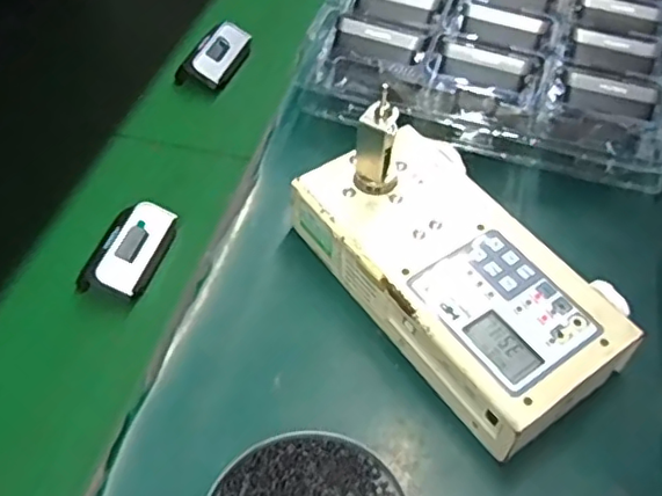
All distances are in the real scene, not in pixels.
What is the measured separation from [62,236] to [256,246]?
0.476ft

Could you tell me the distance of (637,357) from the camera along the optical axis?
0.45 metres

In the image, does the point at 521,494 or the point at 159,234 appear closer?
the point at 521,494

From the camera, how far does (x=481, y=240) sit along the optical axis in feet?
1.47

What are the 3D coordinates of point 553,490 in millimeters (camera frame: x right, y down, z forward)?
(132, 144, 397)

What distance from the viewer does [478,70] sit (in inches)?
20.61

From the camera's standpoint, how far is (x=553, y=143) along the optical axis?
0.51 m

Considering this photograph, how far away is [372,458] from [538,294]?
0.472ft

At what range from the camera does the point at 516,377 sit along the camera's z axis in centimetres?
38.9

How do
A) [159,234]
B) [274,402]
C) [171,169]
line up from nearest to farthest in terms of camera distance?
[274,402] → [159,234] → [171,169]

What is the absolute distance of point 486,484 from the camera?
397 mm

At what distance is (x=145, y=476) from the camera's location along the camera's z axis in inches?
15.65

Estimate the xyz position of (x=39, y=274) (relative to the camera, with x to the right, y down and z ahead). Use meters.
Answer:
(-0.203, 0.018, 0.489)

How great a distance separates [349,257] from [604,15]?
328 millimetres

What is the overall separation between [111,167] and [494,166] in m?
0.31

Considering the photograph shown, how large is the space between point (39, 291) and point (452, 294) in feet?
0.93

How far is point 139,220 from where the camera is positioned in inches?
19.56

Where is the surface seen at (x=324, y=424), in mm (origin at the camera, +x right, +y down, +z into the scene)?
(-4, 109, 419)

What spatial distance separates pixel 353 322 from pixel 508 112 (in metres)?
0.20

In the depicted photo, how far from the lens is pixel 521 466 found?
40.5 cm

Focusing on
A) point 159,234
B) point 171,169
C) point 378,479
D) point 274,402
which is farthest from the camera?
point 171,169

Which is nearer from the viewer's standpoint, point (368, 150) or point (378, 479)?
point (378, 479)
